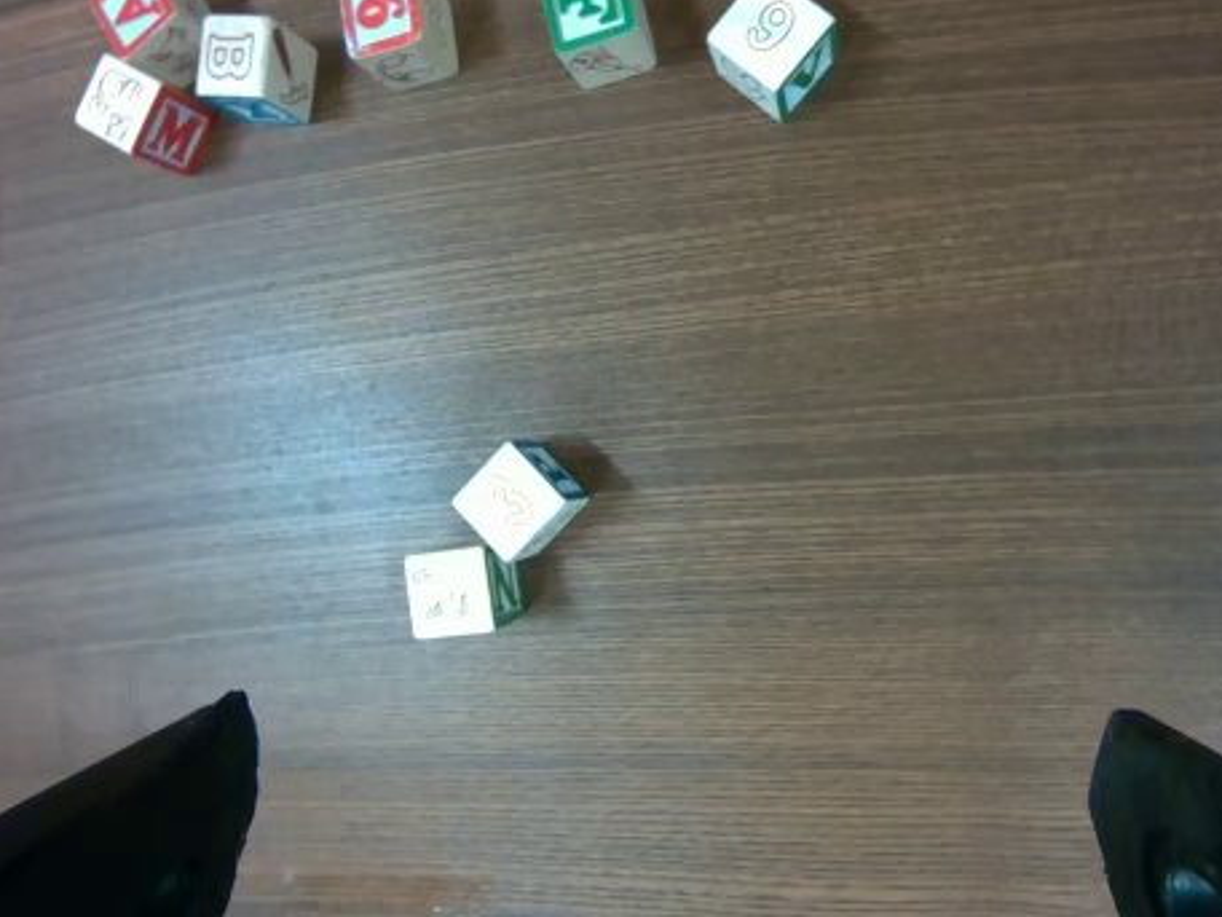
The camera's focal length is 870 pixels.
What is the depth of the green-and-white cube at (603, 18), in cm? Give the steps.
Actual span ≈ 3.2 cm
Opposite edges: (553, 35), (642, 5)
Span in the image = √((642 - 553)² + (35 - 5)²) = 94 px
Depth = focal length · actual span / span in the image = 870 · 3.2 / 94 = 29.6 cm
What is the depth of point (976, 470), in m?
0.29
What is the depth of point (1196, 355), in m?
0.28
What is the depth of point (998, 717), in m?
0.29
